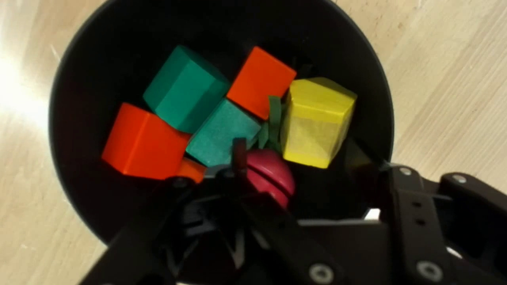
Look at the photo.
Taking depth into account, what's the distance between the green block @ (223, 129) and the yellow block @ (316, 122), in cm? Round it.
5 cm.
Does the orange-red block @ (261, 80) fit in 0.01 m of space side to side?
No.
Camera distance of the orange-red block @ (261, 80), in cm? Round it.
16 cm.
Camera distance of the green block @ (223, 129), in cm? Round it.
16 cm.
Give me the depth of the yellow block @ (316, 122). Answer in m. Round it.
0.15 m.
